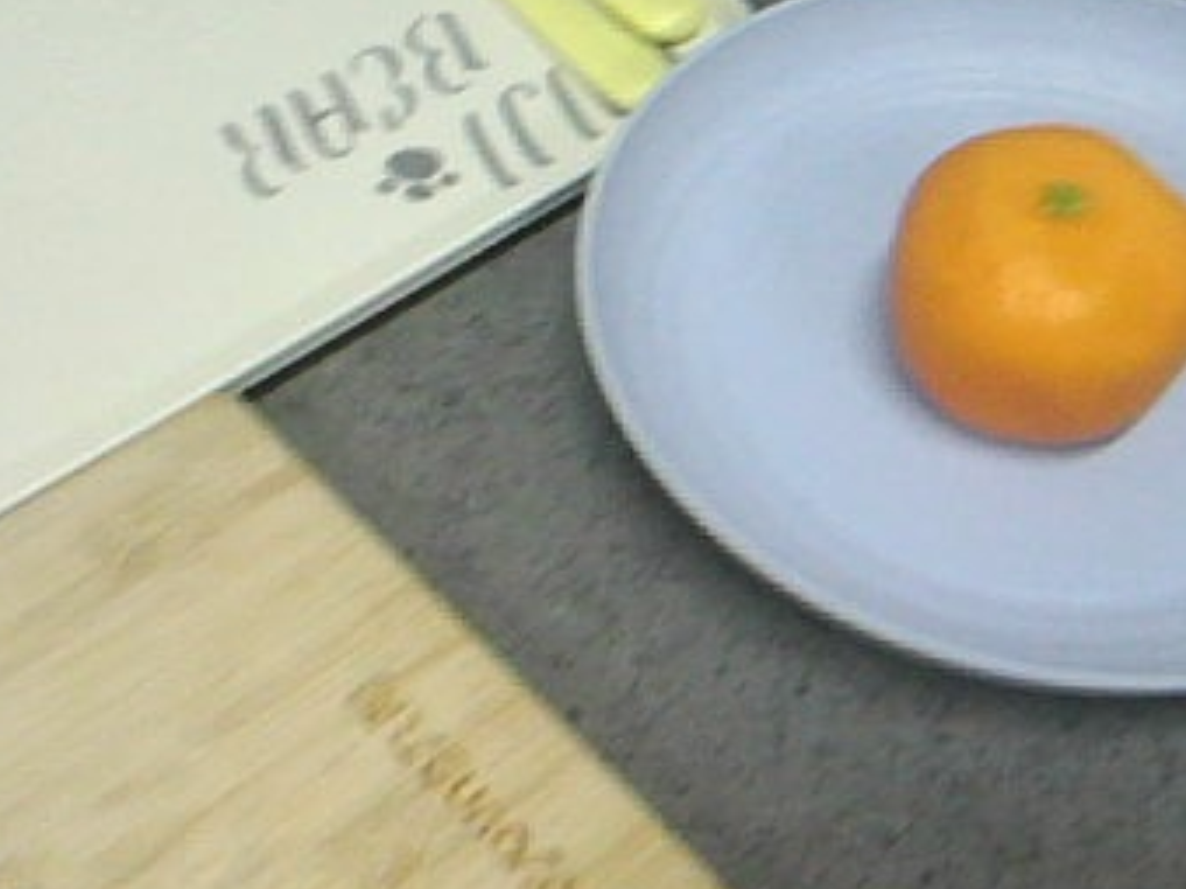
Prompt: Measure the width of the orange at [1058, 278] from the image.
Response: Approximately 70 millimeters.

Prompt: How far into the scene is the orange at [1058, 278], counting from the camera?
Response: Approximately 363 millimeters.

